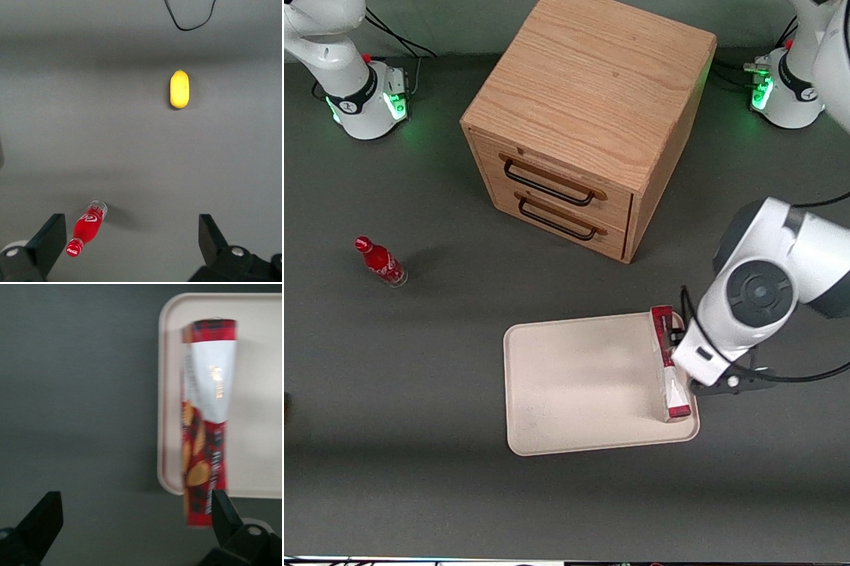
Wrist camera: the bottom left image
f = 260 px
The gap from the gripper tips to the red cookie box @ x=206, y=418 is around 3.2 inches.
